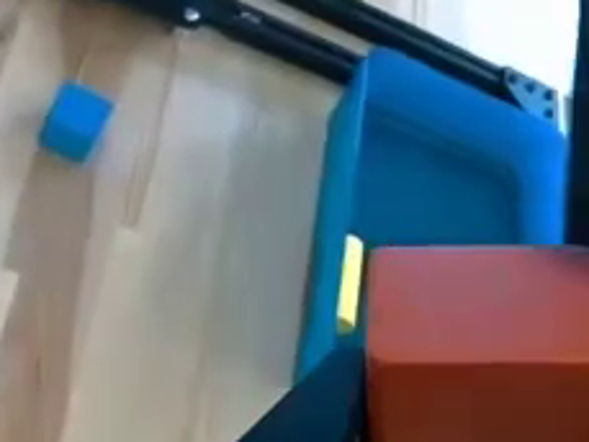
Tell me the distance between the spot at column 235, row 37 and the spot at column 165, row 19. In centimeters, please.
5.2
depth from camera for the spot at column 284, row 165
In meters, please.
0.601
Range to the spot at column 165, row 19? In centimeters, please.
60.9
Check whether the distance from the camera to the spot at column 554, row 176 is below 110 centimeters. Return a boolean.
True
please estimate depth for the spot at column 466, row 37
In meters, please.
0.749
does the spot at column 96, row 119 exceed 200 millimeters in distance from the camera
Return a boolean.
True
